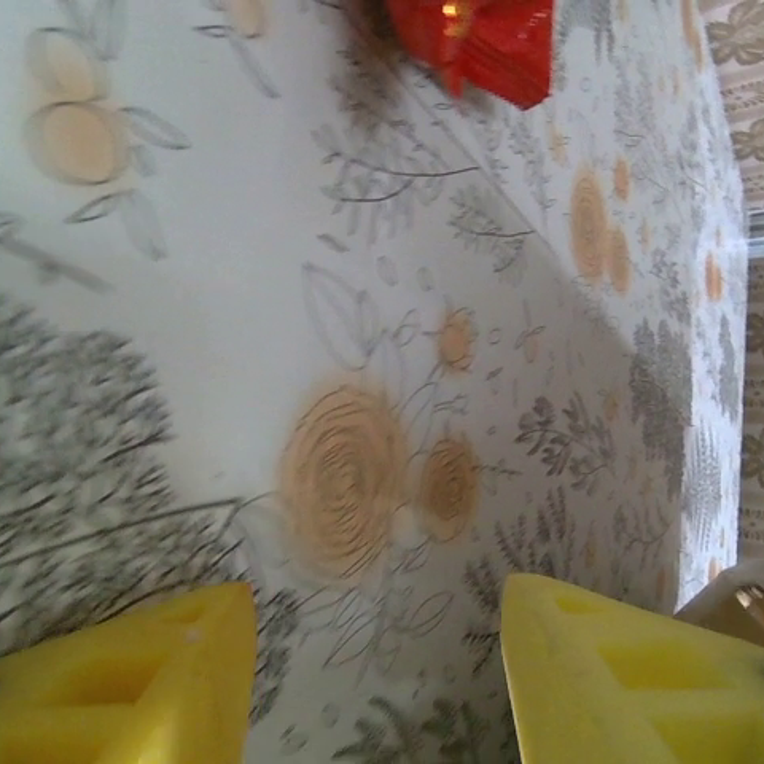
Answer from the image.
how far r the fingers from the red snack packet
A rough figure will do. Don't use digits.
one hundred twenty-seven millimetres
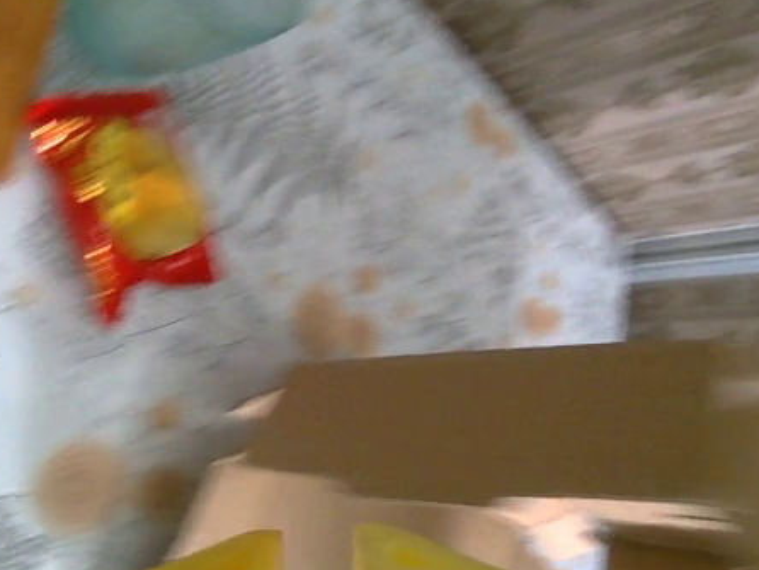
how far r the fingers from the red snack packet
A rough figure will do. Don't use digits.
two hundred twenty-seven millimetres
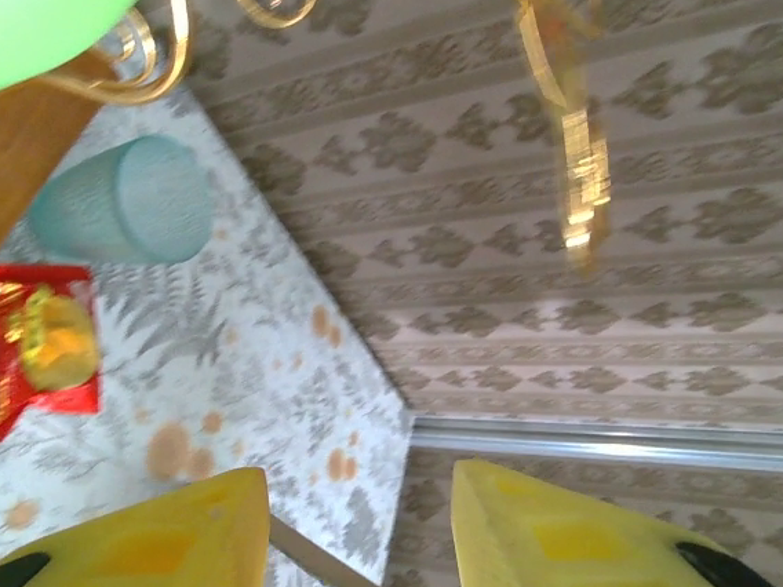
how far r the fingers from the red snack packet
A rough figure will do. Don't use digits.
two hundred eighty-nine millimetres
